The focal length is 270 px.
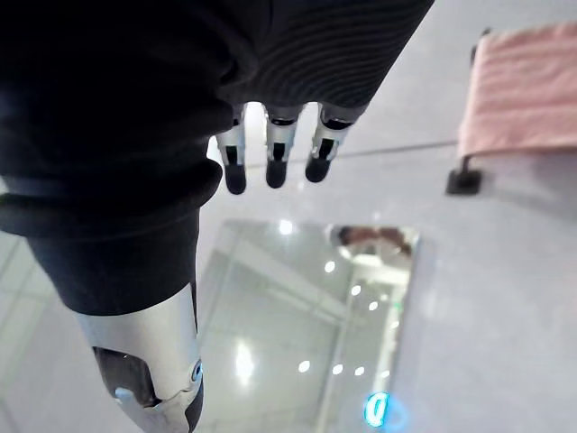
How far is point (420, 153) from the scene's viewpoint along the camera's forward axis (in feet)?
2.169

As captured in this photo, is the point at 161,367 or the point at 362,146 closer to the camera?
the point at 161,367

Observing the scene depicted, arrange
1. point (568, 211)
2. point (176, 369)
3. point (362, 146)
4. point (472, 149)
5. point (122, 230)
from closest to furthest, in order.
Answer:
1. point (122, 230)
2. point (176, 369)
3. point (568, 211)
4. point (472, 149)
5. point (362, 146)

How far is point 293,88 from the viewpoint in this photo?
0.429ft

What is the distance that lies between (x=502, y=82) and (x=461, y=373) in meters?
0.576

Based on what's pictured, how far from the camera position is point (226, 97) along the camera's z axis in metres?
0.070

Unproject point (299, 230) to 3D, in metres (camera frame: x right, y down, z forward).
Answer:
(0.053, 0.011, 0.798)

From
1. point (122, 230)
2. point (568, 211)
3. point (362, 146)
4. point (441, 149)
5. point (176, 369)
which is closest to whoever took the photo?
point (122, 230)

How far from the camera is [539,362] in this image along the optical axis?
0.411m

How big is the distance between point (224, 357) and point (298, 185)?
565 millimetres

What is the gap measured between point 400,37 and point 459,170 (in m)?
0.590

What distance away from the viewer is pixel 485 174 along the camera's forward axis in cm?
55.6

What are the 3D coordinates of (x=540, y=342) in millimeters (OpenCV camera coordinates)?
(408, 183, 419)

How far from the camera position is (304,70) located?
0.120 m

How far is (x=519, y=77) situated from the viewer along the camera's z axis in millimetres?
534

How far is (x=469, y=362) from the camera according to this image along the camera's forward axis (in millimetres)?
460

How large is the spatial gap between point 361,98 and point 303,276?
2.029 ft

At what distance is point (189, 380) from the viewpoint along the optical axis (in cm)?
7.0

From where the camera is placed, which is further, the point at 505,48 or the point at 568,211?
the point at 505,48

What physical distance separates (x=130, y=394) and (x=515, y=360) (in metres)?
0.577

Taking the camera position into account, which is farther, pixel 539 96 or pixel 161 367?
pixel 539 96

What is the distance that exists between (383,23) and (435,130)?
673 mm

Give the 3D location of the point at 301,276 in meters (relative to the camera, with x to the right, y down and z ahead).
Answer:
(0.054, 0.136, 0.737)
